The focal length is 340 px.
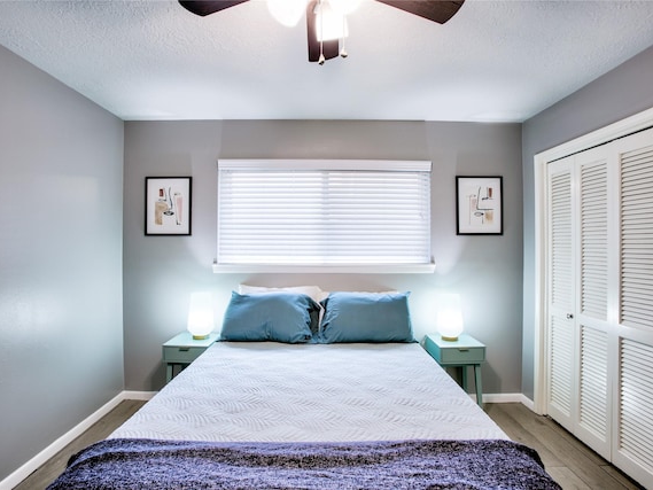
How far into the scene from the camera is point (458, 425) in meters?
1.45

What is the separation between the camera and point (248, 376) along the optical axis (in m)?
1.95

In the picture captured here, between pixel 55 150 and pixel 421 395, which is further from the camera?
pixel 55 150

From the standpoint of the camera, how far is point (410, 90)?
95.6 inches

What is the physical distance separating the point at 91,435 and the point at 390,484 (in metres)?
2.46

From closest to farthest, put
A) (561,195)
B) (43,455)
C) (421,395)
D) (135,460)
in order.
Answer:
(135,460) → (421,395) → (43,455) → (561,195)

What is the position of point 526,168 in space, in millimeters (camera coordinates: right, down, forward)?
(1746, -672, 2998)

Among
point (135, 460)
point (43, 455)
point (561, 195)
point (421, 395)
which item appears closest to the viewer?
point (135, 460)

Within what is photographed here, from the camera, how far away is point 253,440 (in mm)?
1363

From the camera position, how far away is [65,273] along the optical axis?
237cm

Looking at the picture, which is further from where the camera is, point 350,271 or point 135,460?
point 350,271

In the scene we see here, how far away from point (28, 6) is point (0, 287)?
4.78 feet

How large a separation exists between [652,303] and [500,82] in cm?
161

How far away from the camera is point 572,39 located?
1.84 m

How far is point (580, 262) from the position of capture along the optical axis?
2416 millimetres

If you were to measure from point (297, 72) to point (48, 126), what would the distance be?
1.68 metres

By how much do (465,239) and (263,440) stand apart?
240 cm

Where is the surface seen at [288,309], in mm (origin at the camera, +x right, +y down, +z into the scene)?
(-286, 484, 2566)

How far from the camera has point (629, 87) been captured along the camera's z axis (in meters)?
2.04

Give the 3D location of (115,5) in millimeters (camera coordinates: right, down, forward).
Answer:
(-982, -1115, 1578)

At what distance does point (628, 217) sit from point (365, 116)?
77.0 inches

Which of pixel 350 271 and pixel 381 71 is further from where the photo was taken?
pixel 350 271

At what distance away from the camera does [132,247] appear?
303 cm
